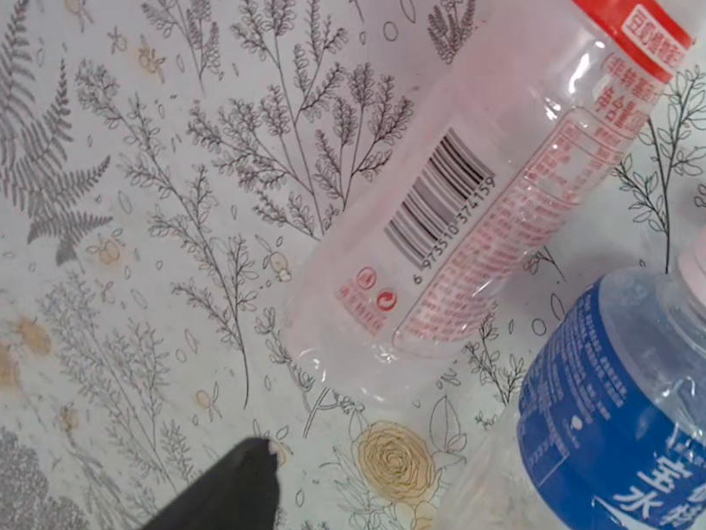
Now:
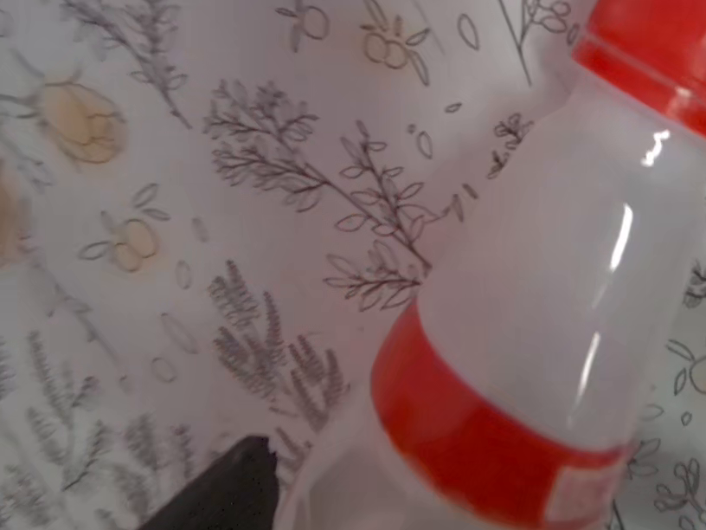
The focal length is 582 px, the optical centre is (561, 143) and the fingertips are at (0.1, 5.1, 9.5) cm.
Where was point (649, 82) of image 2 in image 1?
out of view
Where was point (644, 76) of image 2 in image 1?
out of view
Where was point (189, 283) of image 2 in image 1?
out of view
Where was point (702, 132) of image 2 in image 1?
out of view
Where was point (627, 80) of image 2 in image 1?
out of view
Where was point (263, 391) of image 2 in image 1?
[449, 59]
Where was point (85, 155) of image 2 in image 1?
out of view
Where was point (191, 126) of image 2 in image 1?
out of view
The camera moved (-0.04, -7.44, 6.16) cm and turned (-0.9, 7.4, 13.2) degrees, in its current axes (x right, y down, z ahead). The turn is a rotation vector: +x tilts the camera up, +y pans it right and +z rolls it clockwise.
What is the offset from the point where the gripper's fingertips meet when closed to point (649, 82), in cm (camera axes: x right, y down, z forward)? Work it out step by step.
Match in image 1: out of view, so can't triangulate
Estimated depth ≈ 9.3 cm
Right of the camera = (x - centre x) * depth / focal length = (649 - 561) * 9.3 / 582 = 1.4 cm
Down from the camera = (y - centre y) * depth / focal length = (82 - 143) * 9.3 / 582 = -1.0 cm
Offset = (right, down, depth) - fingertips = (1.4, -1.0, 9.3) - (0.1, 5.1, 9.5) = (1.3, -6.1, -0.2) cm
Between the fingers? no
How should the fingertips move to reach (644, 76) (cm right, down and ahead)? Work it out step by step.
Match in image 1: out of view, so can't triangulate
Estimated depth ≈ 9.3 cm
Right of the camera = (x - centre x) * depth / focal length = (644 - 561) * 9.3 / 582 = 1.3 cm
Down from the camera = (y - centre y) * depth / focal length = (76 - 143) * 9.3 / 582 = -1.1 cm
Offset = (right, down, depth) - fingertips = (1.3, -1.1, 9.3) - (0.1, 5.1, 9.5) = (1.2, -6.2, -0.2) cm
Between the fingers? no
